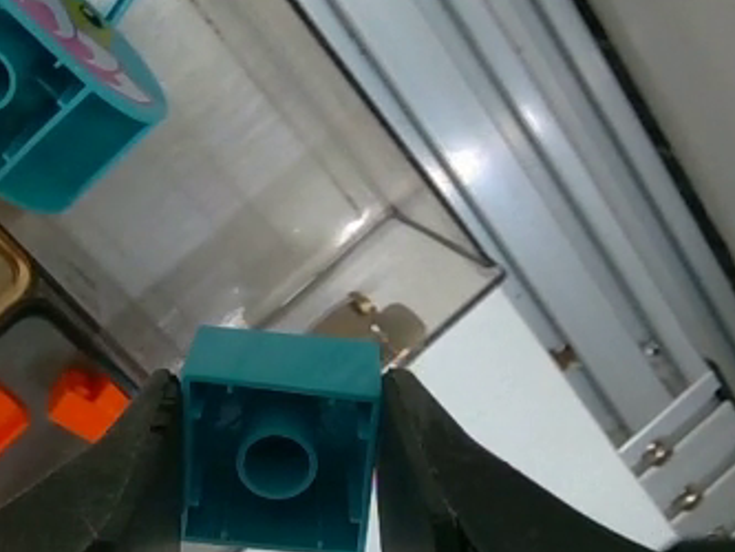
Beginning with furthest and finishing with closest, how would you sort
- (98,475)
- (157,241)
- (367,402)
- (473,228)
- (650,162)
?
(650,162), (473,228), (157,241), (367,402), (98,475)

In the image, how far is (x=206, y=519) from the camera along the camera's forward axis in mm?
140

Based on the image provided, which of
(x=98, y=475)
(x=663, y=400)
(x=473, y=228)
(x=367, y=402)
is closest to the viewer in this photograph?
(x=98, y=475)

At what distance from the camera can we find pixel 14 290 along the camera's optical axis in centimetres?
16.7

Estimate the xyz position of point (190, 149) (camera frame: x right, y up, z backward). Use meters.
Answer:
(-0.048, 0.034, -0.232)

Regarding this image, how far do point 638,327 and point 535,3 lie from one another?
12.6 cm

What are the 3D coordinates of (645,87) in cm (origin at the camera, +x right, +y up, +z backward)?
(9.8, 6.7, -31.6)

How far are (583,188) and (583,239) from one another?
0.019 metres

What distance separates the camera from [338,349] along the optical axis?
14.3 centimetres

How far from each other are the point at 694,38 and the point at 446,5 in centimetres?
8.0

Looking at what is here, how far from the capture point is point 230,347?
13.9cm

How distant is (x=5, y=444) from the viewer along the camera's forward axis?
23.0 centimetres

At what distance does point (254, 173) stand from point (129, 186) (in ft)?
0.115

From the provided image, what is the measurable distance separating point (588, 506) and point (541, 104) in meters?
0.145

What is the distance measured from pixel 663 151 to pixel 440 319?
0.167m

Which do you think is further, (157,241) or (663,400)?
(663,400)

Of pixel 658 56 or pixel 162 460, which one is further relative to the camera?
pixel 658 56

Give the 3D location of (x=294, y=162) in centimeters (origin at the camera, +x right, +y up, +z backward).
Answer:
(-2.1, 3.2, -24.4)

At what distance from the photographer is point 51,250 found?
22.3 centimetres

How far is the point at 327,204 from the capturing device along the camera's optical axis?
251 mm

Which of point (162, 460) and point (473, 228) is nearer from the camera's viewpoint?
point (162, 460)

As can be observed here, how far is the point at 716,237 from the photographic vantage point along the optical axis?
0.353 m

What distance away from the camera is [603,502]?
324 mm
